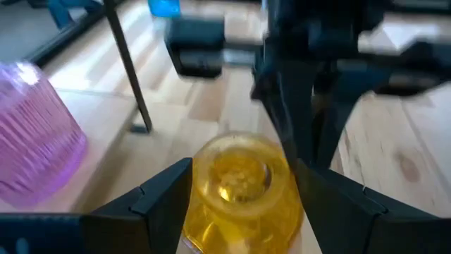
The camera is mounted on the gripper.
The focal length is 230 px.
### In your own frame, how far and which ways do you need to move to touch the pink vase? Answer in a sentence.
Head 12.8 centimeters left, 0.1 centimeters up and 3.7 centimeters forward.

